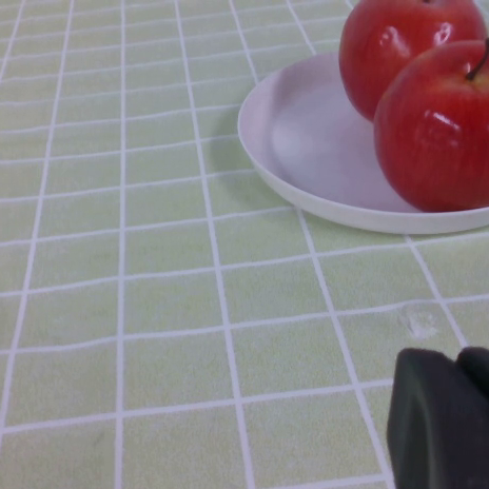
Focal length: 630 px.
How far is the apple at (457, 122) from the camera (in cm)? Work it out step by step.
Real size ≈ 7.8 cm
Edges: (457, 42), (457, 210)
Apparent size = 210 - 42 = 168 px
Depth = focal length * real size / apparent size = 630 * 7.8 / 168 = 29.2 cm
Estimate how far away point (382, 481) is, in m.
0.228
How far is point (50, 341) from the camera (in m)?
0.294
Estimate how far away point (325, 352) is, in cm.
27.3
